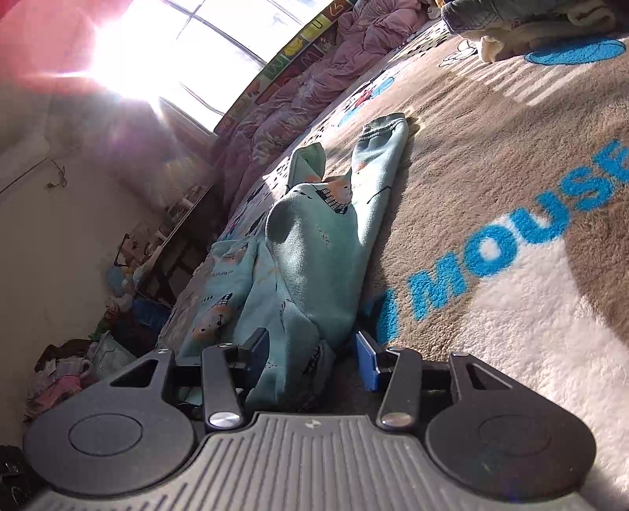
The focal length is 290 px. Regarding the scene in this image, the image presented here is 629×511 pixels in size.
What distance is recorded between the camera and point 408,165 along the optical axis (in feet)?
0.792

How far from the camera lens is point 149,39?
132.7cm

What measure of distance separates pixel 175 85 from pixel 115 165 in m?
0.919

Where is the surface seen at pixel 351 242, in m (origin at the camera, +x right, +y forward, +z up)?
(0.029, 0.210, 0.017)

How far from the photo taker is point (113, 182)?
2.053 m

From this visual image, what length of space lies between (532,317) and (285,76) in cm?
178.9

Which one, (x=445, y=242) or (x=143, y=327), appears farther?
(x=143, y=327)

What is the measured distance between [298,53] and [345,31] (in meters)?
0.313

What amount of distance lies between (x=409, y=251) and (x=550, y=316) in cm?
10.2

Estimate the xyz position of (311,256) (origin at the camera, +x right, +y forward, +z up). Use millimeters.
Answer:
(0, 191, 6)

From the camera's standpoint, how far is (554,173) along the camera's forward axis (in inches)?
4.18

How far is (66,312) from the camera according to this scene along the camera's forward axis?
1.335 metres

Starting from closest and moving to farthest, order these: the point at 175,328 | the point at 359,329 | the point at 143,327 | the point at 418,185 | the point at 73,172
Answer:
the point at 359,329
the point at 418,185
the point at 175,328
the point at 143,327
the point at 73,172

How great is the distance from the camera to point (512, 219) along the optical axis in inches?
4.65

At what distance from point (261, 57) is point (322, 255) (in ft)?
5.994

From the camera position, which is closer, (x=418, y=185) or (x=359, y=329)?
(x=359, y=329)

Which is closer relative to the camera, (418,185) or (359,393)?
(359,393)

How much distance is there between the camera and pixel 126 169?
6.578ft

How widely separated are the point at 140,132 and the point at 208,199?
0.794 m

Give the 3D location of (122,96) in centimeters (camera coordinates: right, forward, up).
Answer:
(-142.1, 159.6, 128.0)

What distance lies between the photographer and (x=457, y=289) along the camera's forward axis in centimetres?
12.6

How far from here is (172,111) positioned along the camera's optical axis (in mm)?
1692

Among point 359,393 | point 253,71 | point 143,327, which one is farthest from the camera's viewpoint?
point 253,71
